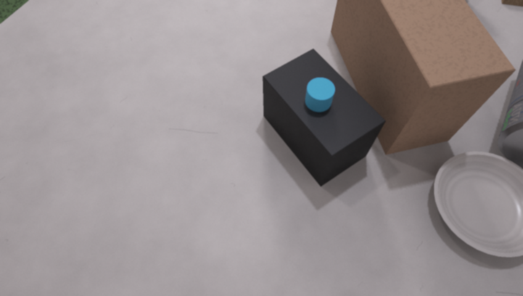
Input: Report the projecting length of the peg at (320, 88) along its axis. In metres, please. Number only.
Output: 0.016
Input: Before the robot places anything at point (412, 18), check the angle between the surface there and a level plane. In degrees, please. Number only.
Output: 0
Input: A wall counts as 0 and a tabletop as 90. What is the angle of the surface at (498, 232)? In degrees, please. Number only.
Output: 88
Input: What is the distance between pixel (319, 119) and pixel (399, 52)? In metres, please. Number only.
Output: 0.078
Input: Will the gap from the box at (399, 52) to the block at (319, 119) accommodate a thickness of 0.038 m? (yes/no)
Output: no
